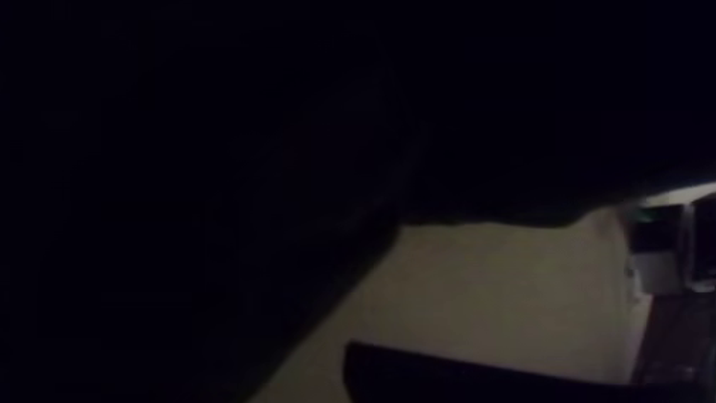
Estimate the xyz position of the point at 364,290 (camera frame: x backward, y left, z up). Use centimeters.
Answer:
(-19.9, -0.3, -3.6)

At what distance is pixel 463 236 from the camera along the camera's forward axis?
24.6 centimetres

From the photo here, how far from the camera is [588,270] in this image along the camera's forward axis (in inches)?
13.92

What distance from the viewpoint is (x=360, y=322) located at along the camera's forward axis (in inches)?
7.72

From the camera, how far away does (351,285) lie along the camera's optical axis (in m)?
0.188

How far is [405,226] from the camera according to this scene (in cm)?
21.5

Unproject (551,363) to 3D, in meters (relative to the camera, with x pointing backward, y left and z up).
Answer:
(-0.307, -0.140, -0.105)

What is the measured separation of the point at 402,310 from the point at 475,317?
0.057 meters

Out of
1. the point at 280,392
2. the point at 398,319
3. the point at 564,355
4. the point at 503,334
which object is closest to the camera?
the point at 280,392

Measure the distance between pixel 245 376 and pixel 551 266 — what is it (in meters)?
0.230

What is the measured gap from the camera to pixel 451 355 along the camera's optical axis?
0.232 metres

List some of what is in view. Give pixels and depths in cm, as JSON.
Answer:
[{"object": "shirt", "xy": [165, 166], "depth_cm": 14.0}]

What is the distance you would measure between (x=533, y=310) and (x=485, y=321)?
0.183 ft

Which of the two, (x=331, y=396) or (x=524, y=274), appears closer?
(x=331, y=396)

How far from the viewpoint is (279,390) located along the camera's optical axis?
0.169 metres

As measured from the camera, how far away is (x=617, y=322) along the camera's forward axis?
1.313 ft

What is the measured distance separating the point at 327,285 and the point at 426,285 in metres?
0.066

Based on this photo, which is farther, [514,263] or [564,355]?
[564,355]
